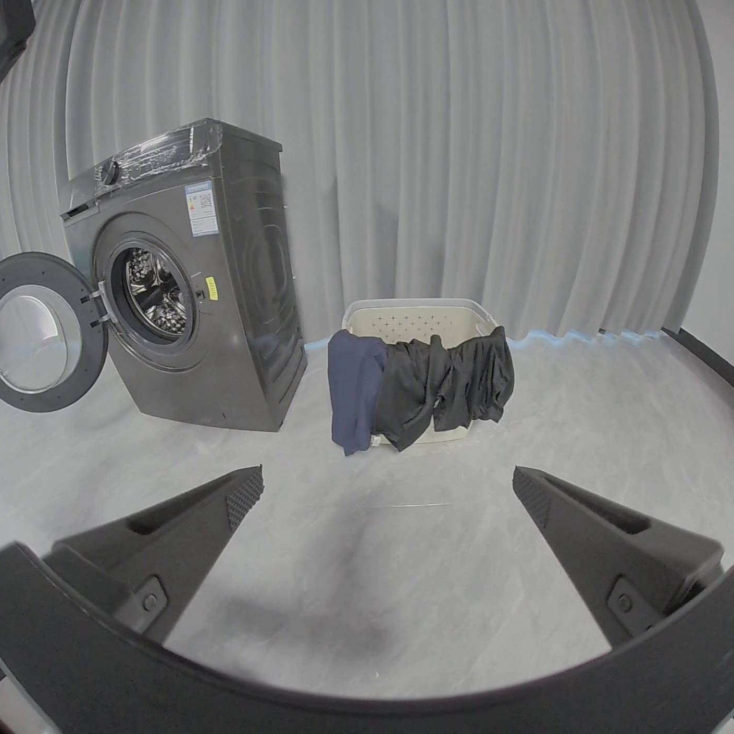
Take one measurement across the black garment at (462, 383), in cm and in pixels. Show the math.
Physical span ≈ 30.9 cm
Endpoints: (376, 401), (514, 373)
Span in pixels = √((514 - 376)² + (401 - 373)²) = 141 px
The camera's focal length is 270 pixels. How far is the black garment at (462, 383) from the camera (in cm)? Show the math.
Distance from the camera = focal length · physical span / span in pixels = 270 · 30.9 / 141 = 59.2 cm
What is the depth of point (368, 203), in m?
1.02
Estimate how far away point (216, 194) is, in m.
0.46
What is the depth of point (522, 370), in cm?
105.1
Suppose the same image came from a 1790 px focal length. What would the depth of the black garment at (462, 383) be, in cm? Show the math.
Distance from the camera = focal length · physical span / span in pixels = 1790 · 30.9 / 141 = 392.3 cm
